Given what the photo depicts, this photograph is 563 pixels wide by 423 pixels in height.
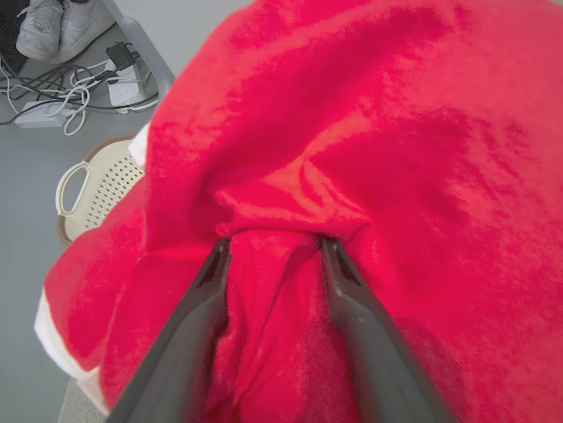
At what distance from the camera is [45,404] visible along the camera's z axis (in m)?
0.509

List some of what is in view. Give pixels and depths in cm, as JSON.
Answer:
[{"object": "cream perforated basket", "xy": [98, 188], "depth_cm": 53.0}]

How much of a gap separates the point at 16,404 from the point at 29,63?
40.32 inches

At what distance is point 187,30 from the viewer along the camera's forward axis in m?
0.500

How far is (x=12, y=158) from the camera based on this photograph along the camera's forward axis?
811 mm

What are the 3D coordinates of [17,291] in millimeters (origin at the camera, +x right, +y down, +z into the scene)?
(-588, 179, 622)

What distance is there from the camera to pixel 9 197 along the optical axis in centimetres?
74.9

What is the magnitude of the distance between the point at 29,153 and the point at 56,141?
0.305 ft

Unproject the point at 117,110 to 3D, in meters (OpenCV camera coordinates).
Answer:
(-0.448, -0.274, 0.770)

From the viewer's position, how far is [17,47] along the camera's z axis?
81.8 cm

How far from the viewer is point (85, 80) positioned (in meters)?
0.827

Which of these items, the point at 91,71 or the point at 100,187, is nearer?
the point at 100,187

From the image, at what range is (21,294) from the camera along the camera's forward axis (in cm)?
61.6

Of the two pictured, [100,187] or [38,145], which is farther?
[38,145]

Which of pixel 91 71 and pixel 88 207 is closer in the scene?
pixel 88 207

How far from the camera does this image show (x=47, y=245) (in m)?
0.660

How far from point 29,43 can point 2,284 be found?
2.267 feet

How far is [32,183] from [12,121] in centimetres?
29.8
